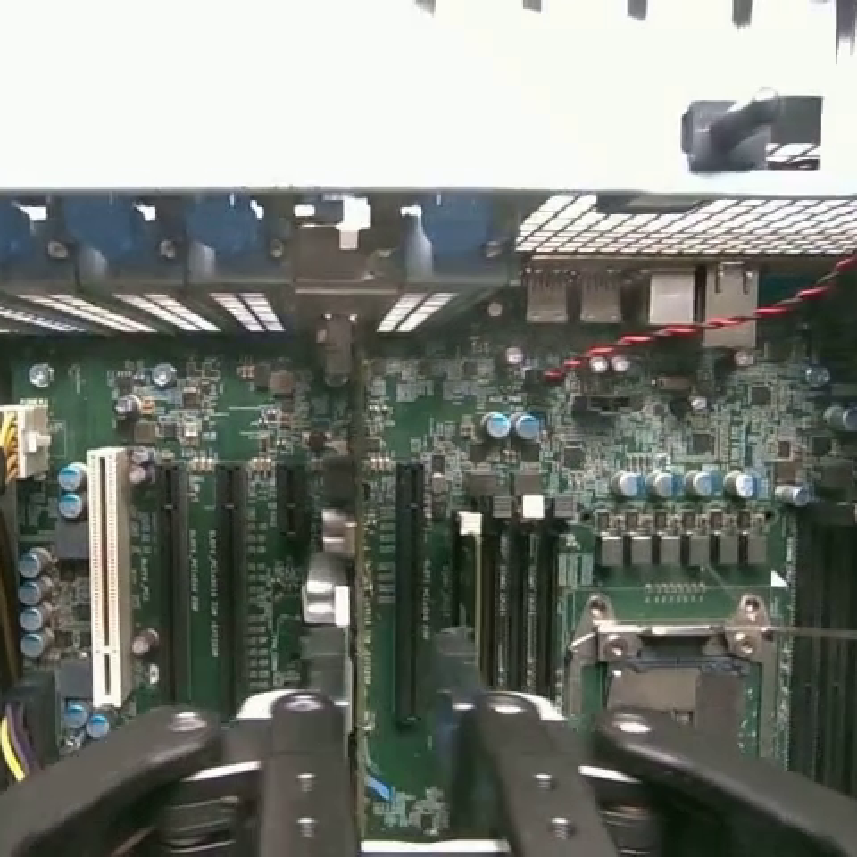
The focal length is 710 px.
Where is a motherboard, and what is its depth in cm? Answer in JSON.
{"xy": [590, 513], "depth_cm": 24.6}
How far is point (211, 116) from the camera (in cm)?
9.0
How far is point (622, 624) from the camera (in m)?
0.25
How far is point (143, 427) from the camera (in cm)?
23.9
